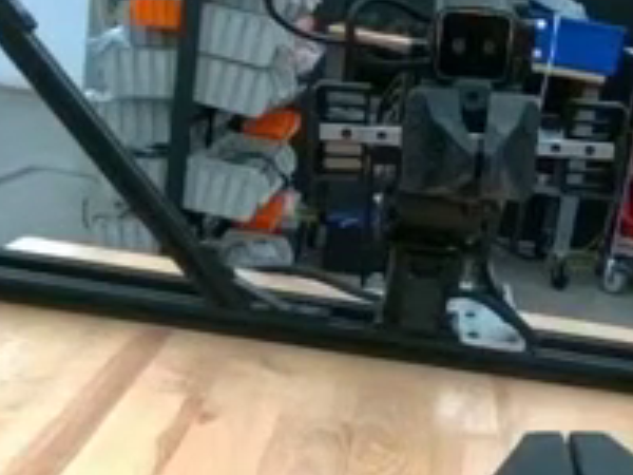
Operator: Is distance camera to the spot at 330,438 smaller than 120 cm? (yes/no)
Robot: yes
Operator: Tell me if the spot at 169,204 is farther away than the spot at 80,381. (yes/no)
Robot: yes
Operator: How far off is the spot at 390,343 from whoever took this picture? [centimetres]
Robot: 75.3
Operator: Looking at this photo, what's the depth of the spot at 4,400? [centimetres]
Robot: 61.1
Operator: Not the pixel distance, the real one: how far is the spot at 4,400 from the spot at 330,438? [centimetres]
Robot: 18.6
